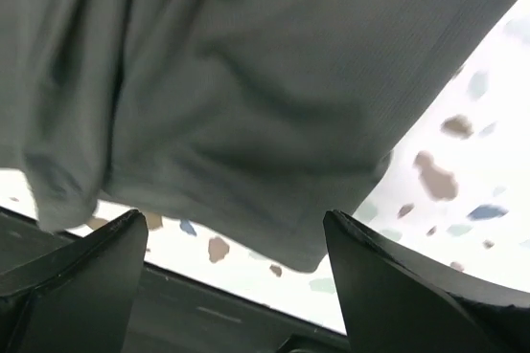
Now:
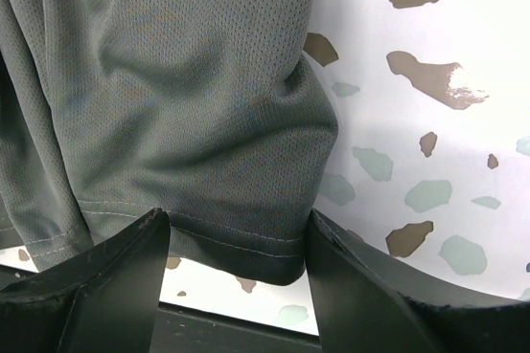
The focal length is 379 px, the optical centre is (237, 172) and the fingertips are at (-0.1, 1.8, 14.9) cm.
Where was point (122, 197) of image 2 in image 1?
[160, 172]
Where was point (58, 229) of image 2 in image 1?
[78, 186]
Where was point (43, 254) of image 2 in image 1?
[54, 208]
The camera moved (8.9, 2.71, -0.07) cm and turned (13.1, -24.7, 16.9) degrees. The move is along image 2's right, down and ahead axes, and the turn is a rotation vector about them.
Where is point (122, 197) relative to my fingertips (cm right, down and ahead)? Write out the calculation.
Match in image 1: (160, 172)
Lens distortion: small
With the camera's turn undone = (160, 172) rotated by (-13.1, 24.7, -16.9) degrees = (341, 259)
Disparity in x = 341 - 122 = 219 px
Pixels from centre = 341 - 237 = 104 px
Depth = (focal length * move right - pixels from centre * move ahead) / disparity = (379 * 8.9 - 104 * (-0.07)) / 219 = (3373.1 - (-7.28)) / 219 = 3380.38 / 219 = 15.4 cm
Right of the camera = (x - centre x) * depth / focal length = (122 - 237) * 15.4 / 379 = -4.7 cm
Down from the camera = (y - centre y) * depth / focal length = (197 - 172) * 15.4 / 379 = 1.0 cm
From the fingertips = (right, down, depth) - fingertips = (-4.7, 1.0, 15.4) - (-0.1, 1.8, 14.9) = (-4.6, -0.8, 0.5) cm
Would closing now pinch that exact spot? maybe
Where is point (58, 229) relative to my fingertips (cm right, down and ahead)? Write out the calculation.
Match in image 1: (78, 186)
Lens distortion: small
With the camera's turn undone = (78, 186) rotated by (-13.1, 24.7, -16.9) degrees = (268, 292)
Disparity in x = 268 - 58 = 210 px
Pixels from centre = 268 - 237 = 31 px
Depth = (focal length * move right - pixels from centre * move ahead) / disparity = (379 * 8.9 - 31 * (-0.07)) / 210 = (3373.1 - (-2.17)) / 210 = 3375.27 / 210 = 16.1 cm
Right of the camera = (x - centre x) * depth / focal length = (58 - 237) * 16.1 / 379 = -7.6 cm
Down from the camera = (y - centre y) * depth / focal length = (229 - 172) * 16.1 / 379 = 2.4 cm
From the fingertips = (right, down, depth) - fingertips = (-7.6, 2.4, 16.1) - (-0.1, 1.8, 14.9) = (-7.5, 0.6, 1.2) cm
Would closing now pinch that exact spot? no
